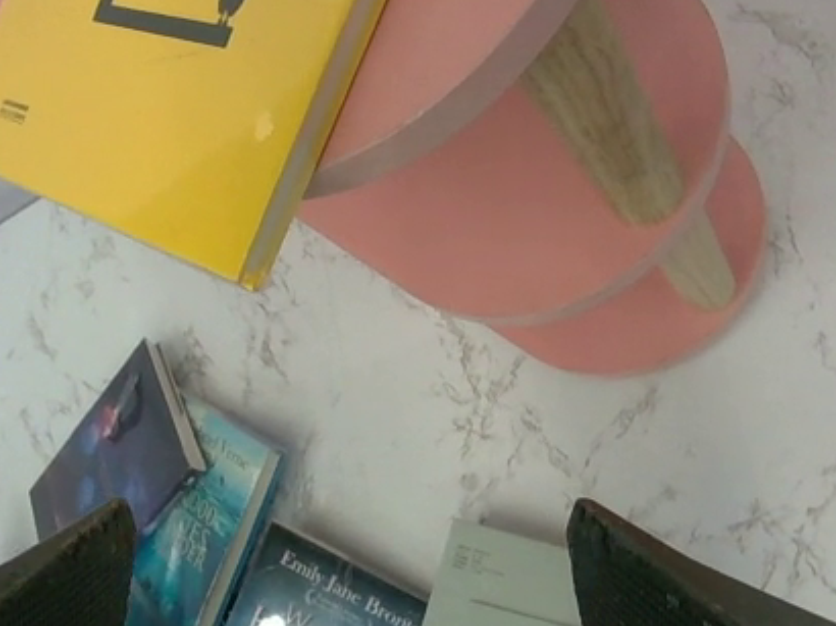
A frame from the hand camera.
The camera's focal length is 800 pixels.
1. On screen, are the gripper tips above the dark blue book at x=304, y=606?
yes
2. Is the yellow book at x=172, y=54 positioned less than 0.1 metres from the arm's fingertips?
no
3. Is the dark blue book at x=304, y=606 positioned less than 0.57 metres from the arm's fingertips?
yes
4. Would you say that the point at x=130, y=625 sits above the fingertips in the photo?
no
